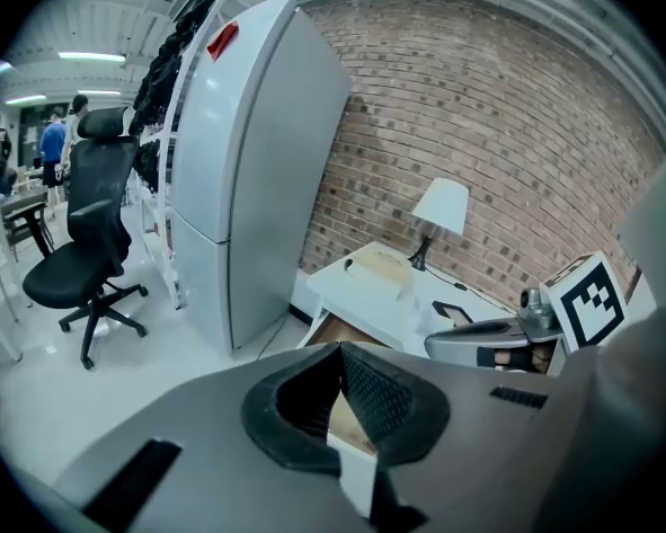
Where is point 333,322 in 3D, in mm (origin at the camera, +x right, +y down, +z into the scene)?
(0, 186, 547)

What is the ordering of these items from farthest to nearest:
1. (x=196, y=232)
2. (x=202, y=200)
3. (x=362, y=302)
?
1. (x=196, y=232)
2. (x=202, y=200)
3. (x=362, y=302)

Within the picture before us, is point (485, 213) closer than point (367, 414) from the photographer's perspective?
No

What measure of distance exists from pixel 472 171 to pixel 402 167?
332 mm

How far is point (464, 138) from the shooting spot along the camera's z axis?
0.54 m

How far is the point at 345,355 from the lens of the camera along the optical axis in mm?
95

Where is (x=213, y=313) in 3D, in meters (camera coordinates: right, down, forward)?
(-0.540, 0.217, 0.670)

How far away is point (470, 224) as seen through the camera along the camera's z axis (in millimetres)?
653

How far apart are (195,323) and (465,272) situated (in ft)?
5.10

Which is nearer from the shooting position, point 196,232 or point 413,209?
point 196,232

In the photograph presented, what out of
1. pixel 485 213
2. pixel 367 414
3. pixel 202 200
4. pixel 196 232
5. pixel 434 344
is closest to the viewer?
pixel 367 414

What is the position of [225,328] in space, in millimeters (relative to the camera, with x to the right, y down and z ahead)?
(-493, 288, 690)

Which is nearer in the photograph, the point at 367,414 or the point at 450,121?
the point at 367,414

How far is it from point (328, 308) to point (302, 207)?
0.57m

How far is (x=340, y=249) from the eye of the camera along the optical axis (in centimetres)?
98.0

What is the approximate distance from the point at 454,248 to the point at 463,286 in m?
0.20

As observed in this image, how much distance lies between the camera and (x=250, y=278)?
71.6 cm

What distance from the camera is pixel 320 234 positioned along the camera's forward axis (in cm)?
100.8

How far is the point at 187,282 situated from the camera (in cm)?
72.8

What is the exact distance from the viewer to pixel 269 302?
37.36 inches

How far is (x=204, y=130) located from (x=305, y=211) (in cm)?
57.1

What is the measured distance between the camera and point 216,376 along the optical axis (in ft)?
0.20

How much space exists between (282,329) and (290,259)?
472 mm
